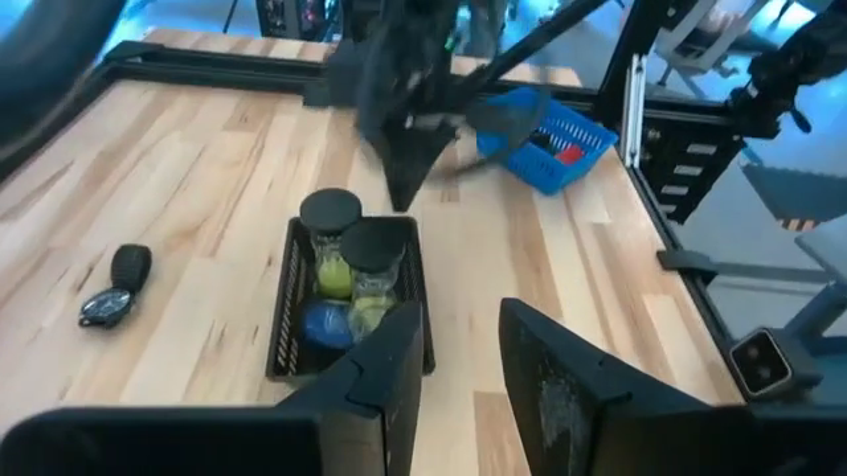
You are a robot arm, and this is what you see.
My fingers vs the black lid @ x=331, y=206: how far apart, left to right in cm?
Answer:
8.3 centimetres left
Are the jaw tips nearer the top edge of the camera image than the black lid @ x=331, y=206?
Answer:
no
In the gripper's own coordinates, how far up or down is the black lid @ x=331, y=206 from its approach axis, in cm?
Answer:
3.0 centimetres down
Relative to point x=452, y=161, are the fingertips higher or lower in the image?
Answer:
lower
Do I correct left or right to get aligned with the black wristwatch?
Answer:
left
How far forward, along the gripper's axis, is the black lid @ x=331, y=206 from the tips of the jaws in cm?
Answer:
roughly 21.7 centimetres
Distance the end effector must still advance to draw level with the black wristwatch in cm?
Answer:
roughly 20.5 centimetres
